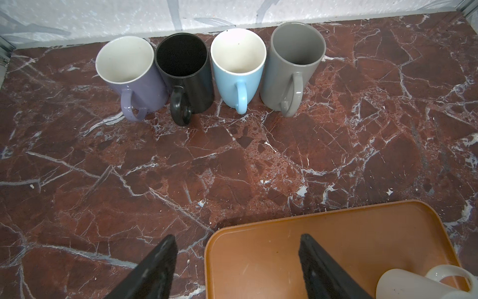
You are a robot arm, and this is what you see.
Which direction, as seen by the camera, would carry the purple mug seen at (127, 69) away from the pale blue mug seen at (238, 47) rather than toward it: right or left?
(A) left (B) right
(A)
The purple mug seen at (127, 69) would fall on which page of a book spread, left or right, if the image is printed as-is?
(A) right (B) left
(B)
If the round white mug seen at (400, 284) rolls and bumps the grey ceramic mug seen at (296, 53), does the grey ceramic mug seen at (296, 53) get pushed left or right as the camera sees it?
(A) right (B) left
(B)
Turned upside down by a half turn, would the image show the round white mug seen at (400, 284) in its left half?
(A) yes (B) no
(A)
